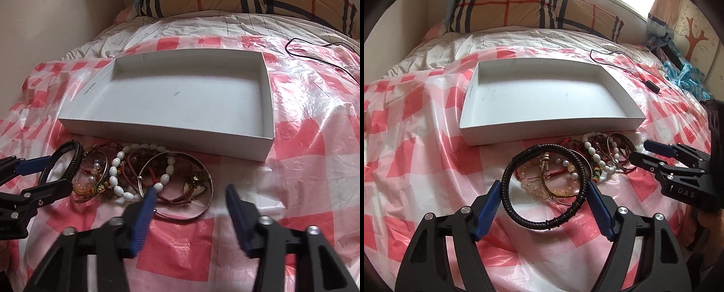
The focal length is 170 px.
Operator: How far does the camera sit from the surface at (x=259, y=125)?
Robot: 176 millimeters.
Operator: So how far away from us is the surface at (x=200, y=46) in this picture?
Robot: 348 millimeters.
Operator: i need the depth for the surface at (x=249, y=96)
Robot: 207 millimeters.
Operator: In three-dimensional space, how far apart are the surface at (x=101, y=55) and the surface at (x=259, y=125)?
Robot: 584 millimeters.
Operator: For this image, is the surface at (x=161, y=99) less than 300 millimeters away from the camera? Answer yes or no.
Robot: Yes.
